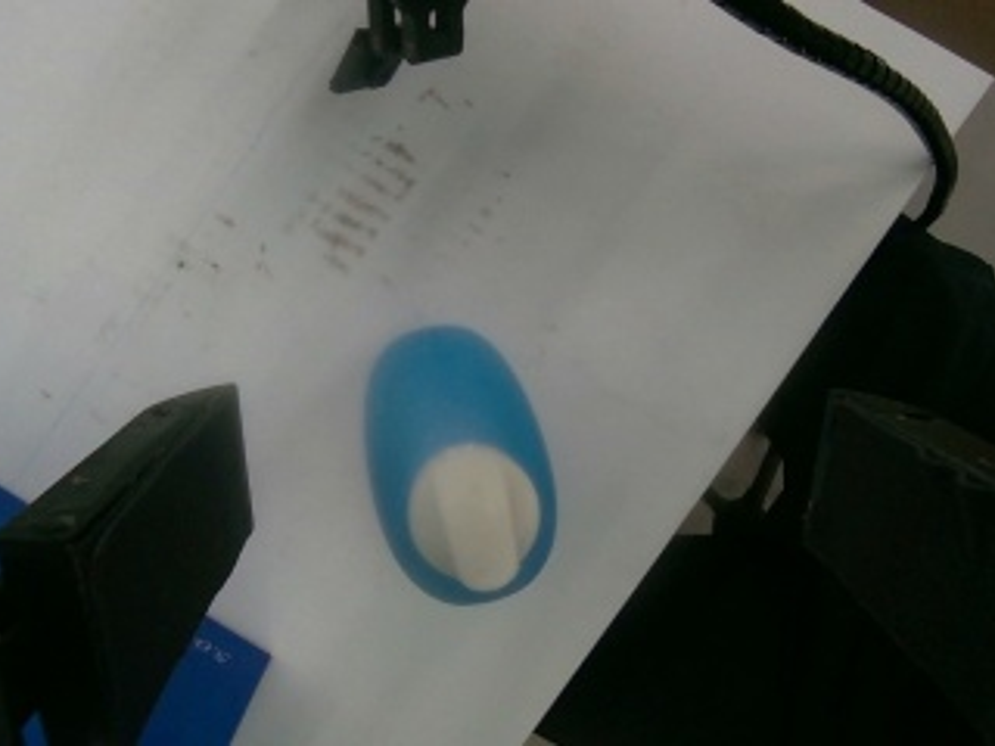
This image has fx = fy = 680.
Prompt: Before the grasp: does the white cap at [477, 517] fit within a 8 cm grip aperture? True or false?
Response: True

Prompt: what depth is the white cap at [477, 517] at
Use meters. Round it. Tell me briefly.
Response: The distance from the camera to the white cap at [477, 517] is 0.16 m.

